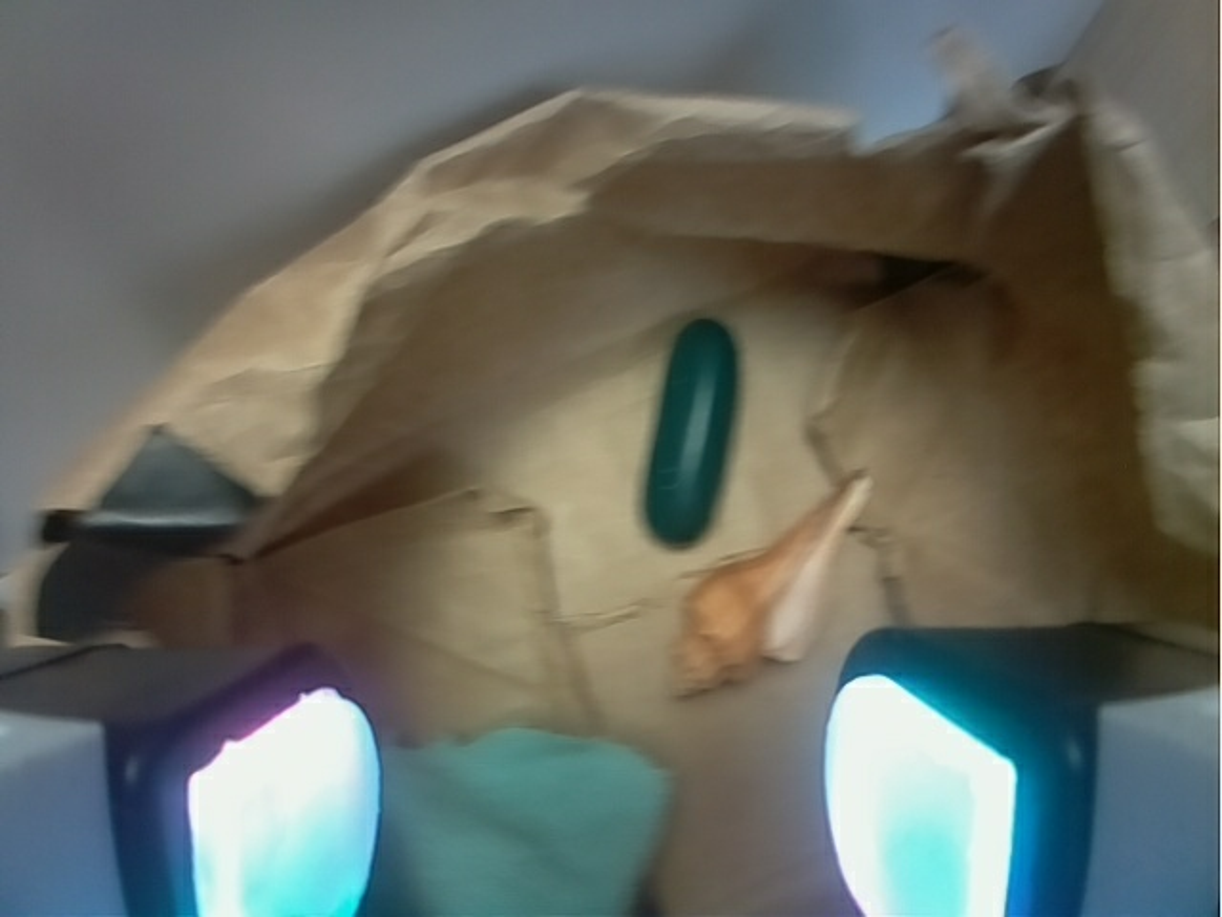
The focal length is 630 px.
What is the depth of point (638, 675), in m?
0.197
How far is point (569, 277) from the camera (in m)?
0.190
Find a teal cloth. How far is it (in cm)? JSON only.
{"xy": [518, 824], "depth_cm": 16.4}
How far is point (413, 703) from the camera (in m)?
0.196
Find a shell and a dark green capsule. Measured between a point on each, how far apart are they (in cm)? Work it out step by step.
Shell: pixel (764, 595), depth ≈ 18.2 cm
Dark green capsule: pixel (688, 430), depth ≈ 19.3 cm
Offset across the image ≈ 5.2 cm
Depth offset = 19.3 - 18.2 = 1.1 cm
Total distance = √(offset across the image² + depth offset²) = √(5.2² + 1.1²) = 5.3 cm
